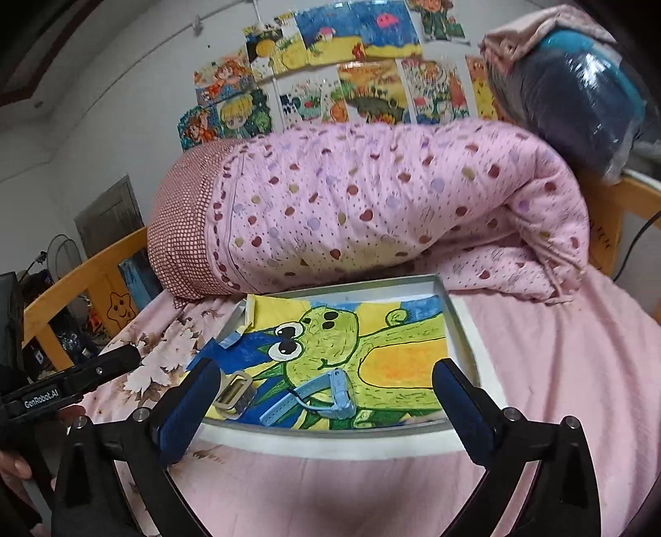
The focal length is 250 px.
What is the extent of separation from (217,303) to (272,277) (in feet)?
0.573

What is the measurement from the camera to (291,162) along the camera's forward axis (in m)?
0.425

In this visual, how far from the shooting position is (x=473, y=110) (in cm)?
76.9

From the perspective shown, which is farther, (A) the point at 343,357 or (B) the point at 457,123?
(B) the point at 457,123

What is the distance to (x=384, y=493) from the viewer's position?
167 millimetres

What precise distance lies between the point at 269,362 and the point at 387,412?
0.615 feet

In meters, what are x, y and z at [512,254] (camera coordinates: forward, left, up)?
(0.334, -0.306, 0.055)

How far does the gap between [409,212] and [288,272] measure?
0.230m

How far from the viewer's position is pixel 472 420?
6.8 cm

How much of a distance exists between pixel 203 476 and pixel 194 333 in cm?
31.7

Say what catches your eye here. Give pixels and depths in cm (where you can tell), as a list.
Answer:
- frog drawing [372,343]: 34.0 cm
- blue watch [326,394]

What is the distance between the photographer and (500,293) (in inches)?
13.54

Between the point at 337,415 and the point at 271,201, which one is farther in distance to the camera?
the point at 271,201

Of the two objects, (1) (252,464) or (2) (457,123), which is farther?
(2) (457,123)

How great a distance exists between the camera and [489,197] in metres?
0.279

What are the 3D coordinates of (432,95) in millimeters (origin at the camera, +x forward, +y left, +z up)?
(773, -447, 811)

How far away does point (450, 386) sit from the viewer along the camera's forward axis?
9.0cm

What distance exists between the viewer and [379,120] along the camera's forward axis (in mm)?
873
